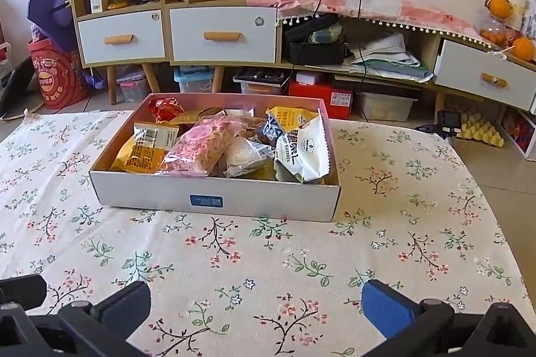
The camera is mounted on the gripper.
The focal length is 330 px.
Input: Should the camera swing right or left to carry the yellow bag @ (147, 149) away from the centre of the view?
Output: right
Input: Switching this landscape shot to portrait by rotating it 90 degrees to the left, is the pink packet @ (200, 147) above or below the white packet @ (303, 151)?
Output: below
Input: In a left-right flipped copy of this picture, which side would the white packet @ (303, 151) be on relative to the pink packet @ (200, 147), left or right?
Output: left
